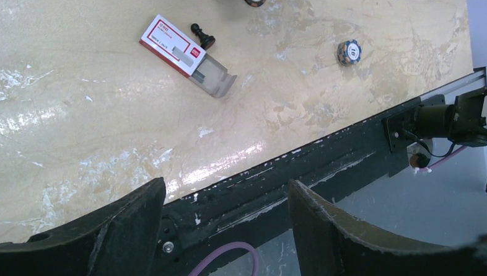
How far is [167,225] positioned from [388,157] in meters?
0.414

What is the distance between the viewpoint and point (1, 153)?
250 millimetres

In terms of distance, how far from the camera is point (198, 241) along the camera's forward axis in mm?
338

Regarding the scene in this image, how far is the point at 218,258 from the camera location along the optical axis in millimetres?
349

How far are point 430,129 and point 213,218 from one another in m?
0.432

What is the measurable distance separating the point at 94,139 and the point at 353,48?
0.402 m

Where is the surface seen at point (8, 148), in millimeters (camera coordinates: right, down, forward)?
(-228, 10, 253)

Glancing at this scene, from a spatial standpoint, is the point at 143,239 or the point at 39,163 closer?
the point at 143,239

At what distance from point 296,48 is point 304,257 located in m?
0.349

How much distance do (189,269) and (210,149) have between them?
0.505ft

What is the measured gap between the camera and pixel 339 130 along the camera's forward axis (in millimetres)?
452

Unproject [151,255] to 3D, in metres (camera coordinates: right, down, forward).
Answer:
(-0.043, 0.055, 0.123)

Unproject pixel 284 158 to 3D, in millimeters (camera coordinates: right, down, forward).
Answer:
(62, 32, 400)

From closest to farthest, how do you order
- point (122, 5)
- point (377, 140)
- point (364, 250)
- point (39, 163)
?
point (364, 250), point (39, 163), point (122, 5), point (377, 140)

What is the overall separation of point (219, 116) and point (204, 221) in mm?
138

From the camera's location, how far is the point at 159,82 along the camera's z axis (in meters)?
0.315

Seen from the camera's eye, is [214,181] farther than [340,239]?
Yes

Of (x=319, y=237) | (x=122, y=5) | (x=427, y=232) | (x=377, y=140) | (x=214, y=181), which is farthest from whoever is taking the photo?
(x=427, y=232)

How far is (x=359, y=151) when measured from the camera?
0.468 metres

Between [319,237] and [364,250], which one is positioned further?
[319,237]

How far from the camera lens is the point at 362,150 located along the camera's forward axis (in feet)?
1.550

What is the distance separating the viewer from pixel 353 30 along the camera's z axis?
0.457 m

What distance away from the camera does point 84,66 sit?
0.278 m
